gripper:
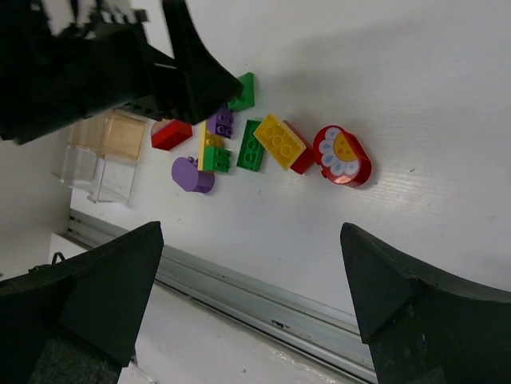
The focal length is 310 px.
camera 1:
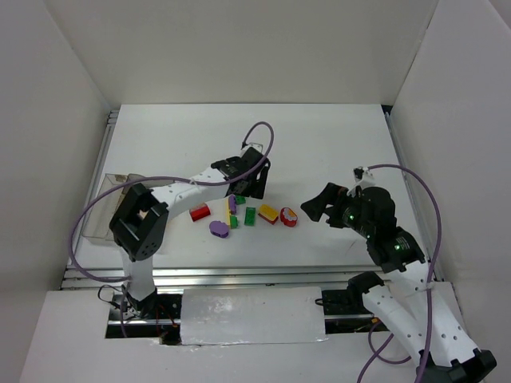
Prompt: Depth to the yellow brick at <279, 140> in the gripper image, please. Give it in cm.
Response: about 34.1 centimeters

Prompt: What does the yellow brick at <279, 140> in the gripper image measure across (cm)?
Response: about 3.5 centimeters

